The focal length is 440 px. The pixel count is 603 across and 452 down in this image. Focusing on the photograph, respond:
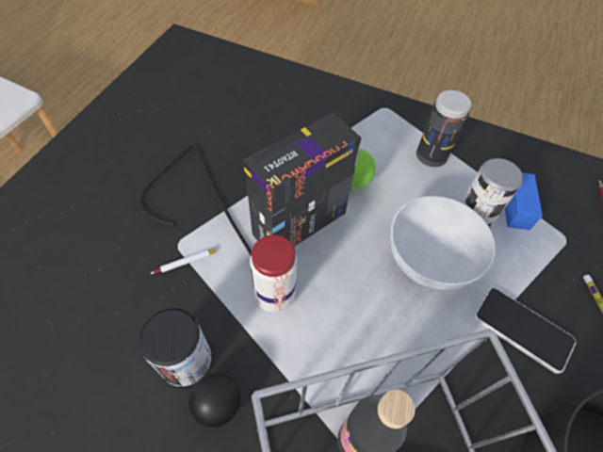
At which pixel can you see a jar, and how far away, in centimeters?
(443, 128), 75.9 centimeters

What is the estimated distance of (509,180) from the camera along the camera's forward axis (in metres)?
0.678

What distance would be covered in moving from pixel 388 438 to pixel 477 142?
2.146 feet

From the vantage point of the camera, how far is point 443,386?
618 mm

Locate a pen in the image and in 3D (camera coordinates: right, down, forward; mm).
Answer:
(185,261), at (-189, 57, 709)

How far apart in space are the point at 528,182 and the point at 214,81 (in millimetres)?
667

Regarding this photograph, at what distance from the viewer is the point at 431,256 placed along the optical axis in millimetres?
736

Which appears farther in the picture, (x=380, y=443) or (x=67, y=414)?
(x=67, y=414)

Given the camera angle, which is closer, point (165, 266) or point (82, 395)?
point (82, 395)

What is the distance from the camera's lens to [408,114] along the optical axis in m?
0.927

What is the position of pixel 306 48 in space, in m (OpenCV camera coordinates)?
(0.029, -0.997, 2.453)

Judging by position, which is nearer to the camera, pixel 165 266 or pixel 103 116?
pixel 165 266

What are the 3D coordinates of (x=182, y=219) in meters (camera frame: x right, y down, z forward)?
(-0.208, -0.011, 0.763)

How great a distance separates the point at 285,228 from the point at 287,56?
1.980 meters

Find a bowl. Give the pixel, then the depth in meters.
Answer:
(441, 243), 0.749 meters

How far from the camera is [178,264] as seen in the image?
707 mm

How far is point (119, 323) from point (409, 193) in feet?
1.773

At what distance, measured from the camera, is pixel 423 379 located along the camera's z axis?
621 mm

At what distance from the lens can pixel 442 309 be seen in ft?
2.261

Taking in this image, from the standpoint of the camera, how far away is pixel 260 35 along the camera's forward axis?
2.504m
